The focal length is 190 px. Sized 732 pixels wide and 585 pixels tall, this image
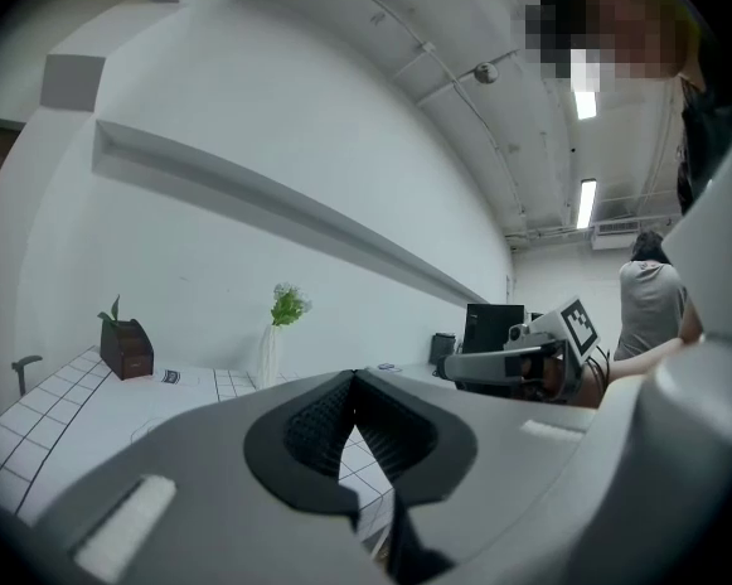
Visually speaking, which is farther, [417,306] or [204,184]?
[417,306]

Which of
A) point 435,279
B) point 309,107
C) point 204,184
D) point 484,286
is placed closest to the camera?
point 204,184

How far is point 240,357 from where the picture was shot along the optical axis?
0.67 metres

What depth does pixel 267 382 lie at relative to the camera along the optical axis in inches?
20.58

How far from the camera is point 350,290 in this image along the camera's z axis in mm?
1044

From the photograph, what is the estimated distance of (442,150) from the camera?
1.69 meters

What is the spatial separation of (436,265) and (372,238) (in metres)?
0.60

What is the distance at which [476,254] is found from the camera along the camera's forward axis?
205.7 centimetres

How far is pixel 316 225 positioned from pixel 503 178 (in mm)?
2878

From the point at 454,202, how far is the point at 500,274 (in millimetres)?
2039

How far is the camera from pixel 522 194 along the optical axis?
8.008 feet

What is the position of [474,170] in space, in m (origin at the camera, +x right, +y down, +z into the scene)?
(1.536, -1.669, 2.163)

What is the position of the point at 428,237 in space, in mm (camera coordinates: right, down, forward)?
(462, -396, 1319)

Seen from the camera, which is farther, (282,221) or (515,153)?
(515,153)

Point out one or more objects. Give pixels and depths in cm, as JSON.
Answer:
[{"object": "white vase", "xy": [266, 354], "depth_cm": 52.5}, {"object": "flowers", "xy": [287, 304], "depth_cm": 56.9}]

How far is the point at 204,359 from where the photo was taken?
58.0cm

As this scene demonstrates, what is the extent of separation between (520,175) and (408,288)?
2713 millimetres

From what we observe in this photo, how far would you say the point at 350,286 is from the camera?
3.426 ft
